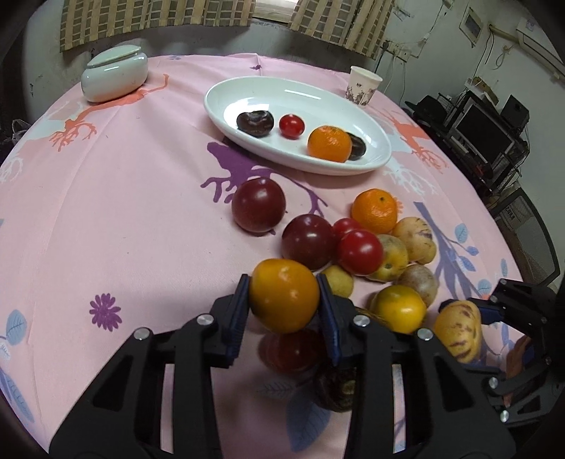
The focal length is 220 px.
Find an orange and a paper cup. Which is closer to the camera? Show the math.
Orange: at (283, 287), depth ≈ 9.7 cm
Paper cup: at (363, 82), depth ≈ 34.6 cm
Depths: 9.7 < 34.6
Answer: orange
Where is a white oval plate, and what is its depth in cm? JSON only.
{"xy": [234, 96], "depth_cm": 26.9}
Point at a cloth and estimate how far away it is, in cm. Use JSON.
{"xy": [120, 234], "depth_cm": 13.0}
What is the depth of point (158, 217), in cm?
14.9
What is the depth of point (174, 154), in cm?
19.0
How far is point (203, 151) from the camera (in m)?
0.194
